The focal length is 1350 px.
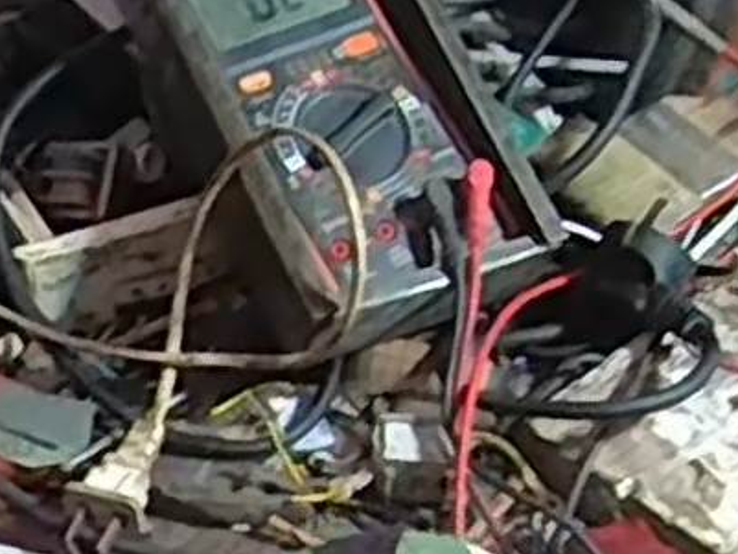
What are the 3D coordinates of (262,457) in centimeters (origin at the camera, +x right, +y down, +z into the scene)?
(-3.9, 6.6, 49.1)

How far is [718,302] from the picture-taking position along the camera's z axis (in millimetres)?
564

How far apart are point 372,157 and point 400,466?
13.1cm

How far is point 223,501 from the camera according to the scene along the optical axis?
47.8 centimetres

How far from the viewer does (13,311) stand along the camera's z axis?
20.36 inches

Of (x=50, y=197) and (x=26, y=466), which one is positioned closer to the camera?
(x=26, y=466)

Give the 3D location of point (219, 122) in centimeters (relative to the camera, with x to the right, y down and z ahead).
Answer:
(-5.6, -5.8, 50.7)

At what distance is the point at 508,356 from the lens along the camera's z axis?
55.8 cm

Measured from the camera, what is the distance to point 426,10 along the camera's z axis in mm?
554

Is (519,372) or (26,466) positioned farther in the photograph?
(519,372)

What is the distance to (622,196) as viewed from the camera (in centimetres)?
59.2

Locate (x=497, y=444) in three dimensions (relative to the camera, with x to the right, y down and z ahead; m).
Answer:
(0.047, 0.061, 0.499)

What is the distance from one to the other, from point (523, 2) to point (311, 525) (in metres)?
0.336

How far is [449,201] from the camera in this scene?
1.671 ft

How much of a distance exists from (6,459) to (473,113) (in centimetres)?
22.2

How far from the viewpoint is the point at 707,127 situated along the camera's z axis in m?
0.641

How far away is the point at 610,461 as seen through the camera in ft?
1.557

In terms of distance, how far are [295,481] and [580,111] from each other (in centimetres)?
30.8

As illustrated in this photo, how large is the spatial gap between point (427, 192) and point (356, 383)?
0.080 meters

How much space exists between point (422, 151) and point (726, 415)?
15.2 cm
